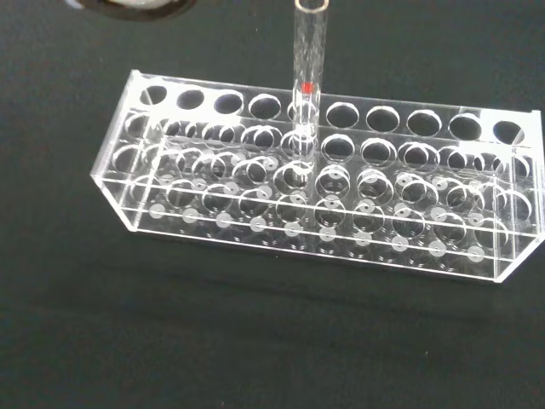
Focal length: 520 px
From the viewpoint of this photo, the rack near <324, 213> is 33.7 centimetres away.
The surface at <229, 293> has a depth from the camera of 33.8 centimetres.
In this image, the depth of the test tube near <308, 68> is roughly 27.7 centimetres.
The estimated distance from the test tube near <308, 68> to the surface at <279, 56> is 16.4 centimetres.
